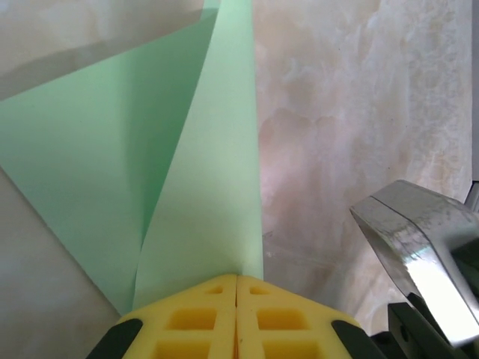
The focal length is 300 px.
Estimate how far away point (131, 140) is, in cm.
7.9
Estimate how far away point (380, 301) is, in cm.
22.1
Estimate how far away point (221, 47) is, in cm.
9.4
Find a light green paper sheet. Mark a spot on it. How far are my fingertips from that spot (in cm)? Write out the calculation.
Where the fingertips would meet: pixel (237, 289), depth ≈ 9.4 cm
Light green paper sheet: pixel (88, 138), depth ≈ 7.1 cm
Ahead = object depth - fingertip depth = 7.1 - 9.4 = -2.3 cm
Right of the fingertips ≈ -3.6 cm
Down from the fingertips ≈ -4.5 cm
Distance = √(ahead² + right² + down²) = √((-2.3)² + (-3.6)² + (-4.5)²) = 6.2 cm
